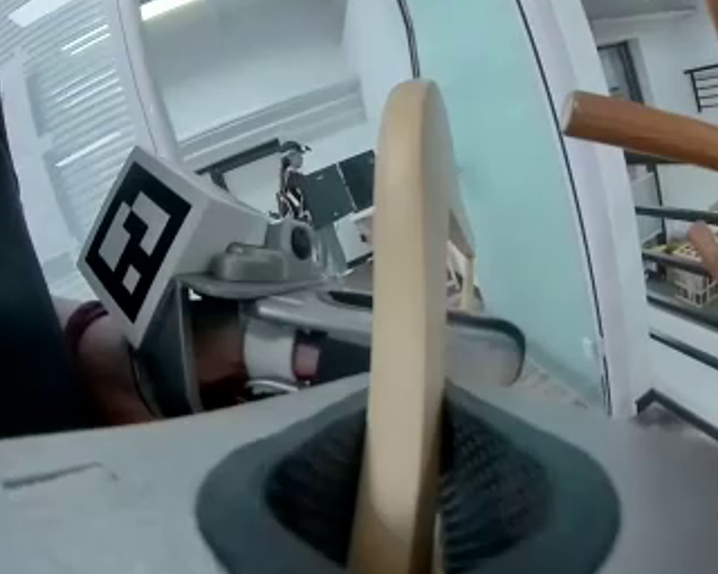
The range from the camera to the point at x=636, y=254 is 85 cm.
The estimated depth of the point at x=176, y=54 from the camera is 311 cm.
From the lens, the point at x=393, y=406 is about 8 cm away.
